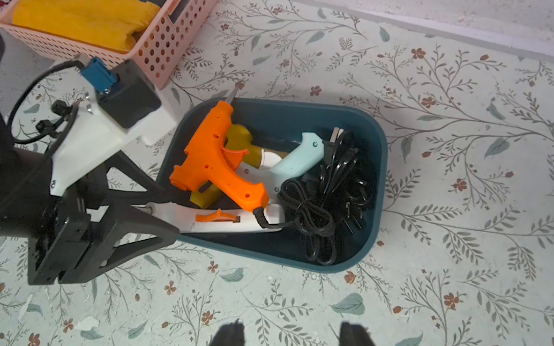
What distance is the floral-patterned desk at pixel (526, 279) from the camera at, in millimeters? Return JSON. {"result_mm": 292}
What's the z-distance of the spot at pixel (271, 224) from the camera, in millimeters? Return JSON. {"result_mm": 324}
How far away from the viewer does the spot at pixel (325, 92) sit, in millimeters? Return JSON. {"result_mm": 437}
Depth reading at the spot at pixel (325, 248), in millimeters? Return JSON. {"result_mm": 336}
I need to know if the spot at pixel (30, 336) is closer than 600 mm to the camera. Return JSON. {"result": true}
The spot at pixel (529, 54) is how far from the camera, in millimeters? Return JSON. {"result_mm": 380}
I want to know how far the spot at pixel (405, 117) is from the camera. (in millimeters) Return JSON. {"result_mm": 391}
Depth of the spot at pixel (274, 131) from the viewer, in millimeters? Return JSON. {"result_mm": 409}
